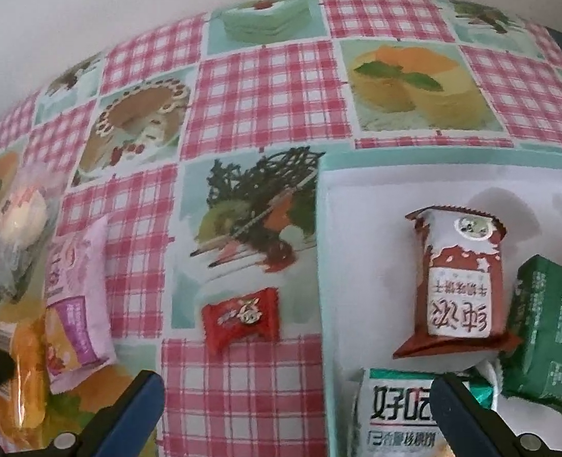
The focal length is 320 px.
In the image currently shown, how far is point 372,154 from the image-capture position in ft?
0.536

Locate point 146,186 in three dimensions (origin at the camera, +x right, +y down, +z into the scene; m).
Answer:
(-0.098, -0.033, 0.220)

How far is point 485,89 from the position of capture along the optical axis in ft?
0.699

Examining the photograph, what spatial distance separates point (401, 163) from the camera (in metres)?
0.169

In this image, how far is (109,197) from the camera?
0.225 metres

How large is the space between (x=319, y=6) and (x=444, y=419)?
0.348m

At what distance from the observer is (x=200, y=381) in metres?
0.154

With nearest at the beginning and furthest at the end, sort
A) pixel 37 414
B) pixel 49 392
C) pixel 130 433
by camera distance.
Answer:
1. pixel 130 433
2. pixel 37 414
3. pixel 49 392

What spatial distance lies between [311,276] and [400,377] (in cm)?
7.3

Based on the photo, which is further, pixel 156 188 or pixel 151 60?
pixel 151 60

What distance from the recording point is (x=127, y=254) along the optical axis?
0.198 meters

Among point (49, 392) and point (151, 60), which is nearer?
point (49, 392)

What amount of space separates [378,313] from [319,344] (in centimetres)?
3.4

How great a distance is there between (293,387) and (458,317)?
8.7 cm

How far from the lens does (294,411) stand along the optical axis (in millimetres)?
139

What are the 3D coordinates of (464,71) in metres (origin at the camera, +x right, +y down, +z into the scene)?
(0.156, -0.146, 0.223)

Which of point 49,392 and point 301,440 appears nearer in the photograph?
point 301,440

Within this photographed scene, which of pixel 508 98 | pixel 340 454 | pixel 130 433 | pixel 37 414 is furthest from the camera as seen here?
pixel 508 98

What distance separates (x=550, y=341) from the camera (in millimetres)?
104

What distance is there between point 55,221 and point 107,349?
149mm

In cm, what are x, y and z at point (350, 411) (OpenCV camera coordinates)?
(3.2, 8.2, 12.6)

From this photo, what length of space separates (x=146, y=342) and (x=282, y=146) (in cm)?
15.2

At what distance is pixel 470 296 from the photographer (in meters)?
0.122
